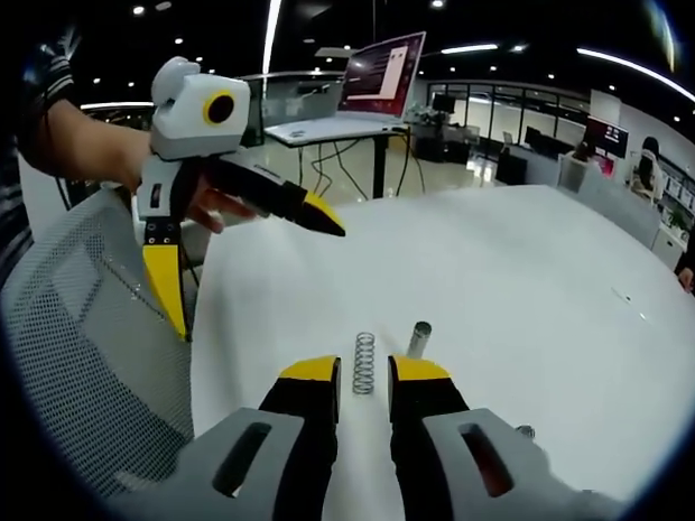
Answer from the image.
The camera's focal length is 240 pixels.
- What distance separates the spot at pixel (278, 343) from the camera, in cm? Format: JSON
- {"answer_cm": 19.9}
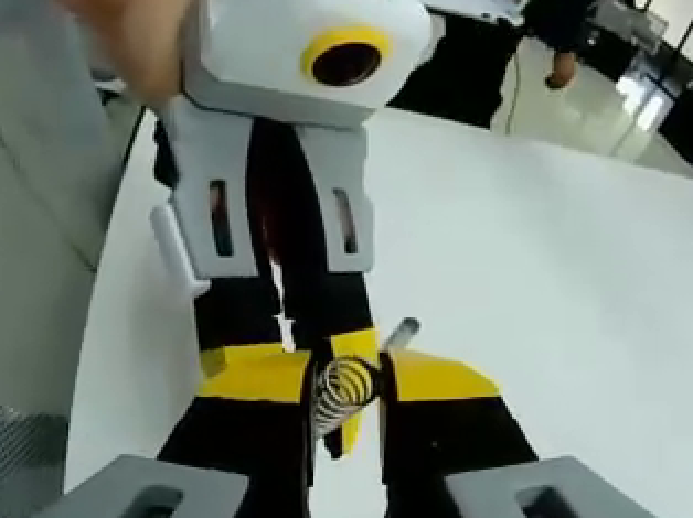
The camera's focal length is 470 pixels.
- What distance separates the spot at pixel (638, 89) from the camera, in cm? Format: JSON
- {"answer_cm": 419.2}
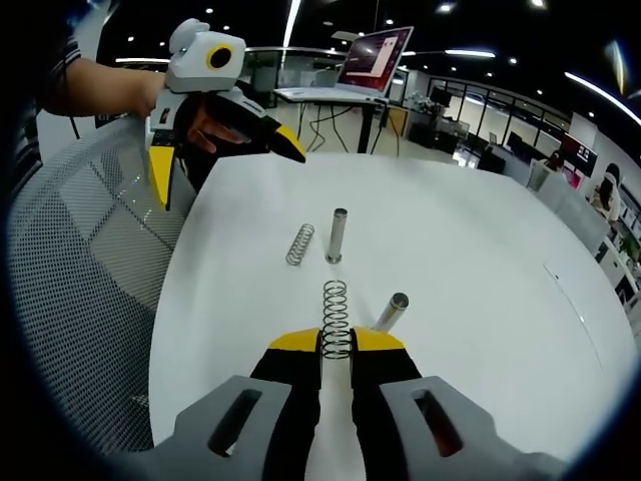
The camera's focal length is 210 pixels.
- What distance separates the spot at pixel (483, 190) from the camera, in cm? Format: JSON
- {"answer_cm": 48.1}
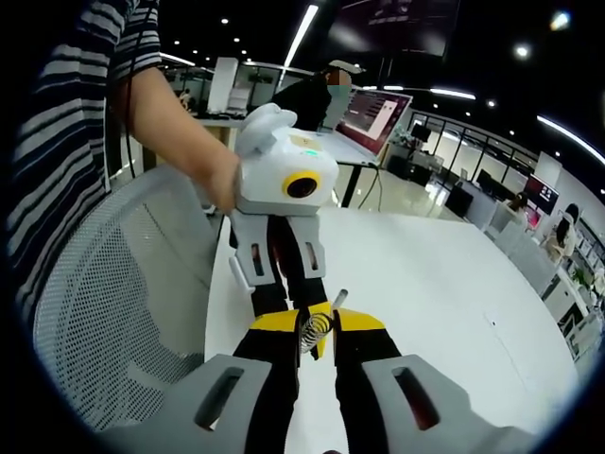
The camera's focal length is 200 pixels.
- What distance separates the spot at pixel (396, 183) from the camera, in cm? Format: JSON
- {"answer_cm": 414.0}
